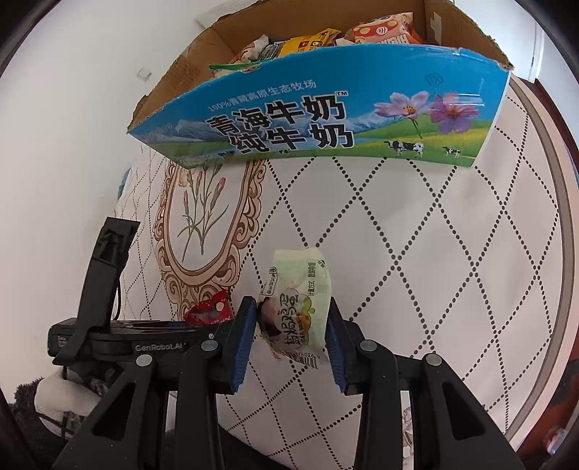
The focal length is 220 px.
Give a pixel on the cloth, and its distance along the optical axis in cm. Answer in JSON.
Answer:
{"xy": [416, 235], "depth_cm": 16.1}

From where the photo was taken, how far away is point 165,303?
28.8 centimetres

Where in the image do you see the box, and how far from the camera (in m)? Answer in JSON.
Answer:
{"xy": [326, 119], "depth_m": 0.151}

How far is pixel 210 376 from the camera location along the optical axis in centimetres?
6.2

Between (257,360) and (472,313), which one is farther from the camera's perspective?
(257,360)

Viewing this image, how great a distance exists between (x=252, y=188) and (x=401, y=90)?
0.603 ft

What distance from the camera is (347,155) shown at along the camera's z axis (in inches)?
7.66

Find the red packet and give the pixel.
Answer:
(209, 311)

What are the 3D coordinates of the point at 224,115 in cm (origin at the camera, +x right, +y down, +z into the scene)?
(-5.3, -10.8, 16.0)

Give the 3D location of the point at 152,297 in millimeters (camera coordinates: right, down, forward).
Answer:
(-220, 85, 309)

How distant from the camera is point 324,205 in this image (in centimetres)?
20.1

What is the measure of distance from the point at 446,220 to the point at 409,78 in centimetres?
11.6

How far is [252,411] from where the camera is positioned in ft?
0.651

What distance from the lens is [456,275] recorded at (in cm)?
14.1

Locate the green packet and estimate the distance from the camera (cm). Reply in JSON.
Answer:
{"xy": [299, 307], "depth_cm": 10.0}

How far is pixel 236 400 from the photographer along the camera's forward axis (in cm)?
21.0

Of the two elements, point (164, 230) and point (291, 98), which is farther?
point (164, 230)

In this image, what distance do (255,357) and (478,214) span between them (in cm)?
25.0

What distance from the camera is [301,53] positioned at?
0.299 ft

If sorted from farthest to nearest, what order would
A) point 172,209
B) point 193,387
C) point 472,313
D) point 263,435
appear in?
point 172,209, point 263,435, point 472,313, point 193,387

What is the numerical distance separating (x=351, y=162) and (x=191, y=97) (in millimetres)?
153
